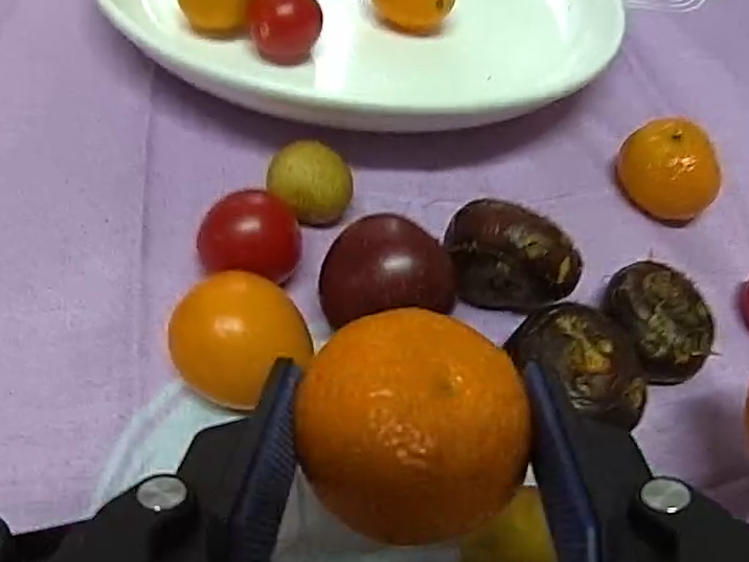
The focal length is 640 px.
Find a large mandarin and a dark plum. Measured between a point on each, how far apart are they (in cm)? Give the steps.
Large mandarin: pixel (412, 422), depth ≈ 9.9 cm
Dark plum: pixel (386, 273), depth ≈ 16.7 cm
Offset across the image ≈ 1.8 cm
Depth offset = 16.7 - 9.9 = 6.8 cm
Straight-line distance = √(offset across the image² + depth offset²) = √(1.8² + 6.8²) = 7.0 cm
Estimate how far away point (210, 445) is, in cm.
9.3
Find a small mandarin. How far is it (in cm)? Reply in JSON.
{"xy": [668, 169], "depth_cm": 23.2}
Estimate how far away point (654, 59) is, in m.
0.312
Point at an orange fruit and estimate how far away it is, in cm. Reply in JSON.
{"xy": [236, 336], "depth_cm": 15.0}
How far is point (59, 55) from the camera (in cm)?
23.4
